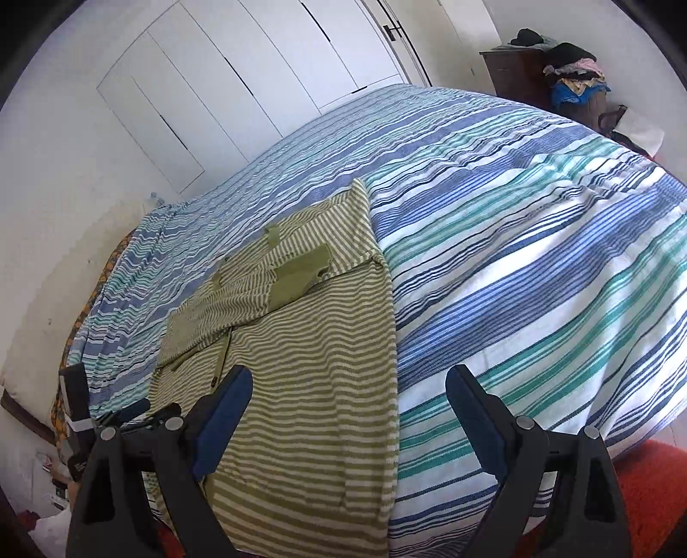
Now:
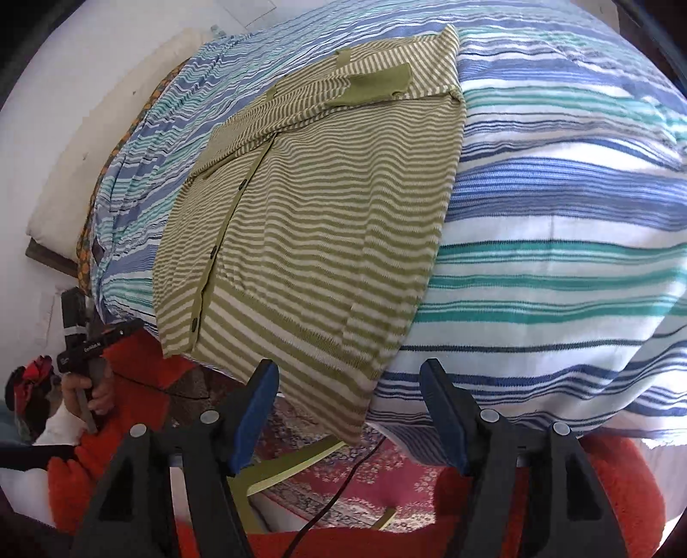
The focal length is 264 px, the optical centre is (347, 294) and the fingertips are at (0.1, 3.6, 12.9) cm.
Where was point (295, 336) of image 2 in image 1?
[305, 514]
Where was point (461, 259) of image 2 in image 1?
[421, 418]
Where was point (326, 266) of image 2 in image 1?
[313, 455]
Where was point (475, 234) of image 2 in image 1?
[426, 393]
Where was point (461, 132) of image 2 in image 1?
[391, 300]
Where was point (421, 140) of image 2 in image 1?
[360, 319]
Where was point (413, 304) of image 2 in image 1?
[393, 467]
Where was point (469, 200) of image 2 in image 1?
[413, 365]
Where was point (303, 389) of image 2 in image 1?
[325, 552]
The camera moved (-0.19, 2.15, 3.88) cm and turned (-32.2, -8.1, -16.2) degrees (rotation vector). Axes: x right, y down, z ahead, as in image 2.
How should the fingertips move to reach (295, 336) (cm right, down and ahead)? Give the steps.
Same point in image 1: (305, 514)
Lens distortion: too large to triangulate
Depth ≈ 16.3 cm
Right of the camera = (x - centre x) · depth / focal length = (295 - 347) · 16.3 / 264 = -3.2 cm
Down from the camera = (y - centre y) · depth / focal length = (336 - 294) · 16.3 / 264 = 2.6 cm
From the fingertips = (right, down, depth) - fingertips = (-3.2, 2.6, 16.3) - (0.1, 3.6, 12.9) = (-3.3, -1.0, 3.4) cm
Between the fingers? no
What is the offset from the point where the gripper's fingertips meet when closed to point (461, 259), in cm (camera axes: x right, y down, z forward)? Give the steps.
Same point in image 1: (421, 418)
Lens distortion: too large to triangulate
Depth ≈ 13.1 cm
Right of the camera ≈ 6.1 cm
Down from the camera ≈ -1.8 cm
From the fingertips = (right, down, depth) - fingertips = (6.1, -1.8, 13.1) - (0.1, 3.6, 12.9) = (6.0, -5.4, 0.2) cm
Between the fingers? no
